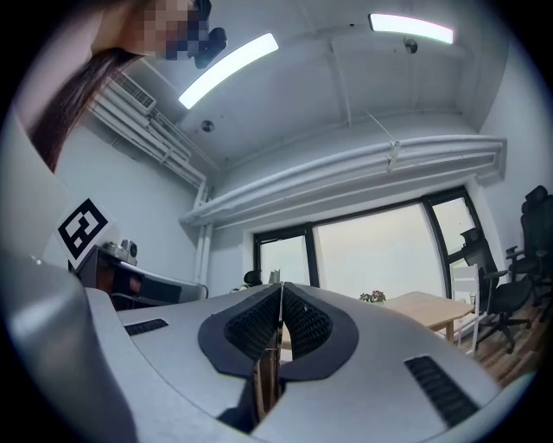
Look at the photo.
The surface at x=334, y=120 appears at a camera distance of 175cm.
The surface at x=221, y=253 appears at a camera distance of 199cm.
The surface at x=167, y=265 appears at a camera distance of 160cm.
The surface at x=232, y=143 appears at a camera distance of 210cm.
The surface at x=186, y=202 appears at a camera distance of 216cm.
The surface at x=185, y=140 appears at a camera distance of 173cm.
